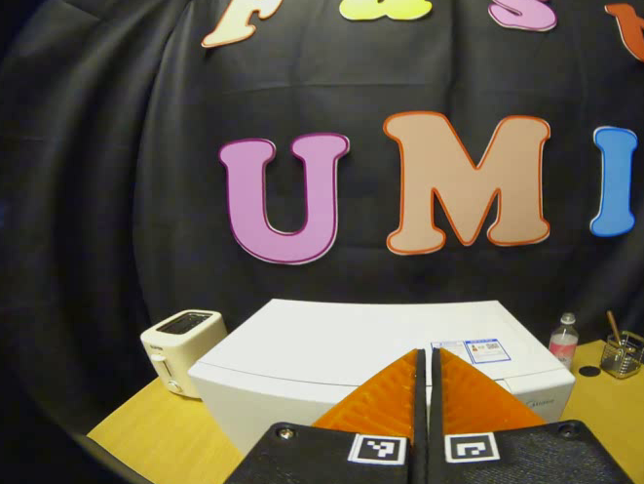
- How far into the scene is the surface at (555,373), counting from the camera?
- approx. 215 millimeters
- The surface at (370,313) — depth?
- approx. 447 millimeters
- the depth at the surface at (351,381)?
- approx. 277 millimeters
- Along the viewing direction, how far away is the surface at (640,124)?
- approx. 390 millimeters
